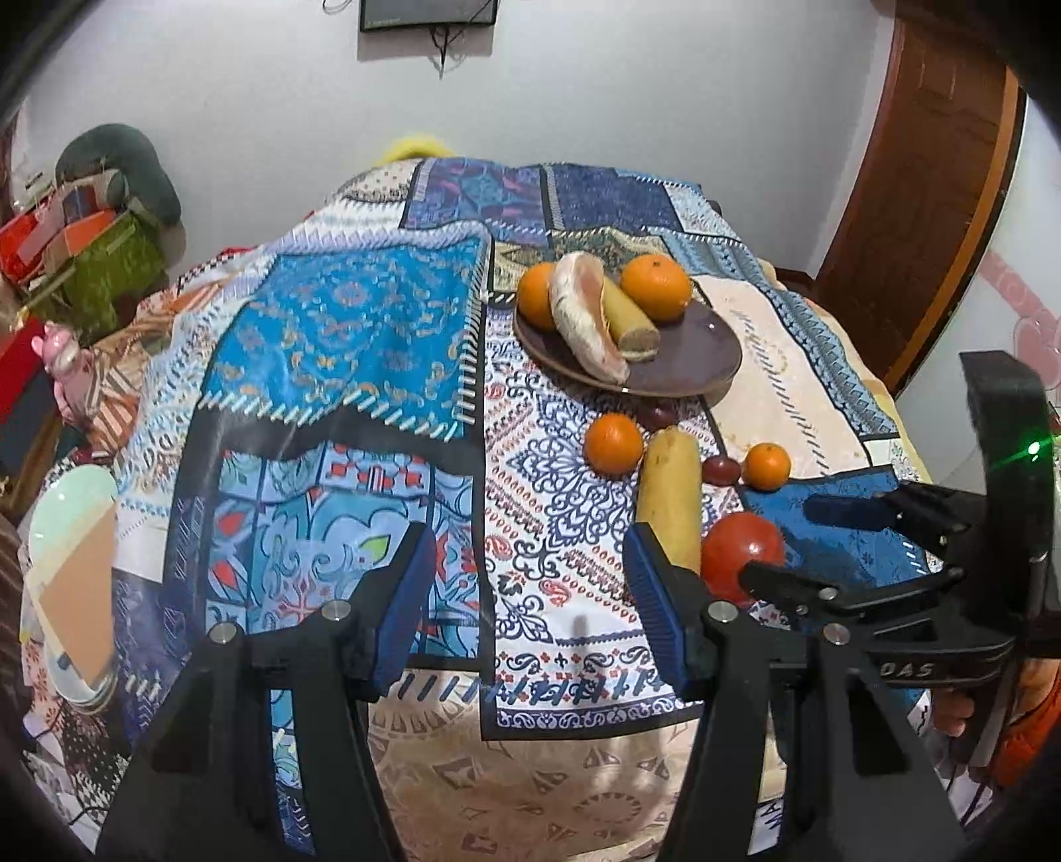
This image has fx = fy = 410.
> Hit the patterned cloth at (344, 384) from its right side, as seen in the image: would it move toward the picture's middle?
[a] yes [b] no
[b]
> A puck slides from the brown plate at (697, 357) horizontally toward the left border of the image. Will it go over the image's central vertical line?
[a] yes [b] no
[a]
